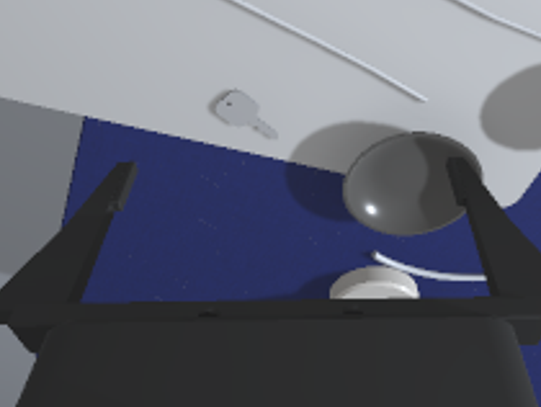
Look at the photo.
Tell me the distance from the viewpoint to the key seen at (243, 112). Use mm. Around 366 mm.
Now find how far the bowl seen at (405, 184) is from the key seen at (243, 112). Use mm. About 148 mm.
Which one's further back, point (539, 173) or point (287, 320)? Point (539, 173), it's more distant.
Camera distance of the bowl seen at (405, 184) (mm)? Its depth is about 405 mm.
